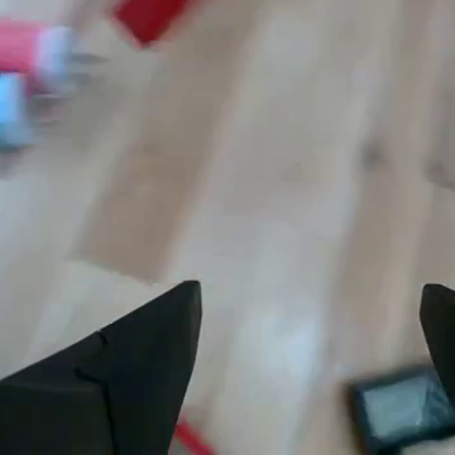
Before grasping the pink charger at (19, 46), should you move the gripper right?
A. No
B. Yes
A.

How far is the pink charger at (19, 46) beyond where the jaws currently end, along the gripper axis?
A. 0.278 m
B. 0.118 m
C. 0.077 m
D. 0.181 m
B.

